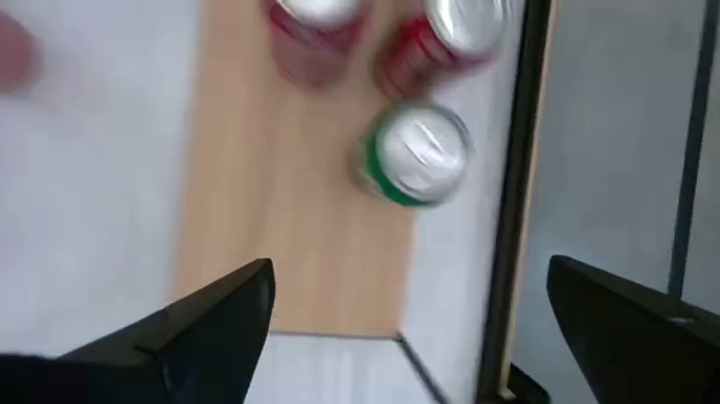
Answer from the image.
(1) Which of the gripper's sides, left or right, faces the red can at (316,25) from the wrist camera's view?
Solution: Left
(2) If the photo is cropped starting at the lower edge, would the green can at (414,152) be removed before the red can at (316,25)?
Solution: Yes
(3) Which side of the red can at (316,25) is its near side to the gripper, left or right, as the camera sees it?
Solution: Right
